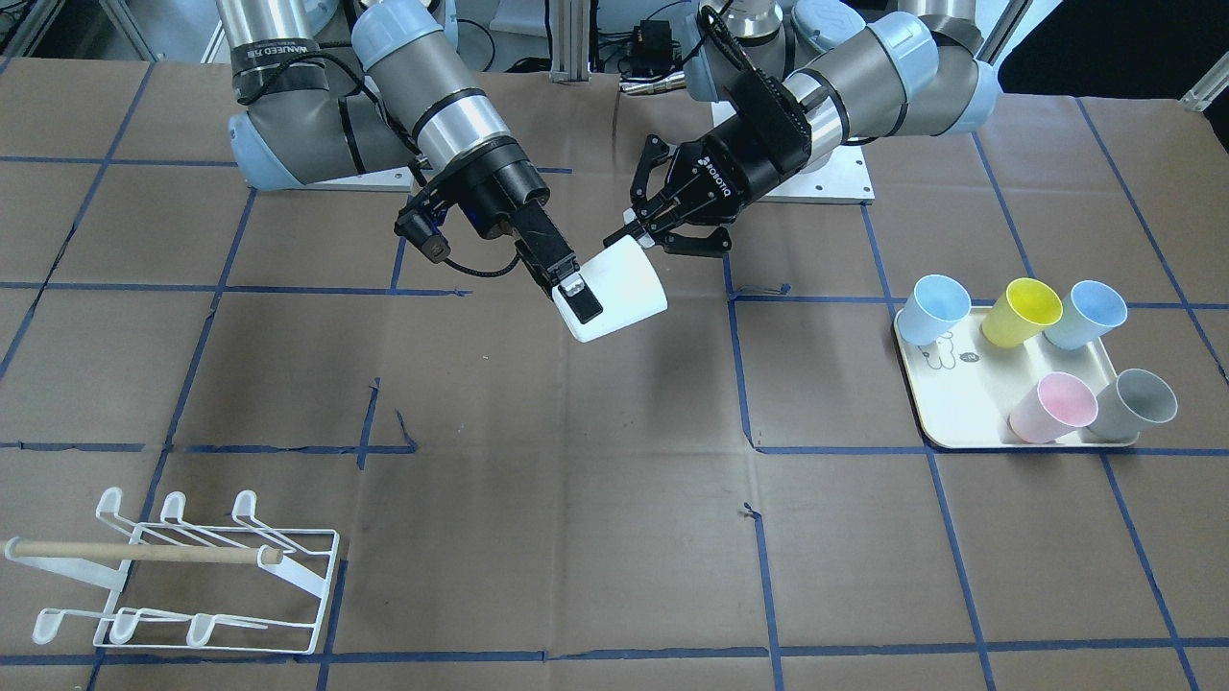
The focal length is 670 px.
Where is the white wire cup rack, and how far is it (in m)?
(283, 606), 0.746 m
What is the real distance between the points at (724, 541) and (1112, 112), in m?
1.113
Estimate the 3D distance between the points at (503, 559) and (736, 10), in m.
0.757
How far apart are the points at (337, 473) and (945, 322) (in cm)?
81.6
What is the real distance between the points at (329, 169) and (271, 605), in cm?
48.1
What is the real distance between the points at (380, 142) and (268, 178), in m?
0.113
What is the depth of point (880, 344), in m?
0.954
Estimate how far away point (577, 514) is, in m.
0.809
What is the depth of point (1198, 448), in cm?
89.8
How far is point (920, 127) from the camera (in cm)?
70.3
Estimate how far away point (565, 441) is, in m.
0.860
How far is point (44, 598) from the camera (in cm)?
74.1
